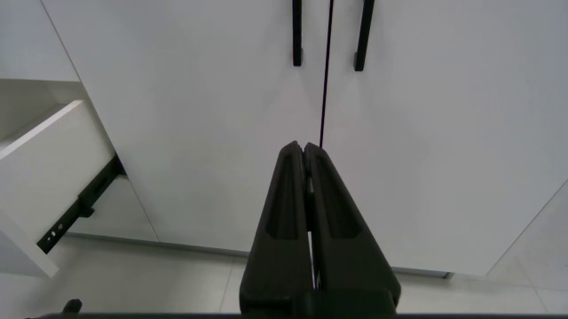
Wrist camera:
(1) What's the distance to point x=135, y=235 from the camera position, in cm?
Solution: Somewhere near 70.8 centimetres.
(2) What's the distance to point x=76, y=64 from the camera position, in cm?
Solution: Somewhere near 42.8 centimetres.
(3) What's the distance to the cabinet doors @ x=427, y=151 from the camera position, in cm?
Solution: Somewhere near 42.7 centimetres.
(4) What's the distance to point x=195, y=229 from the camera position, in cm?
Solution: Somewhere near 64.9 centimetres.
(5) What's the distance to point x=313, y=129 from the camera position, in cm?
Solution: Somewhere near 42.9 centimetres.
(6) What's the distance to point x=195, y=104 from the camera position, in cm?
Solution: Somewhere near 43.6 centimetres.
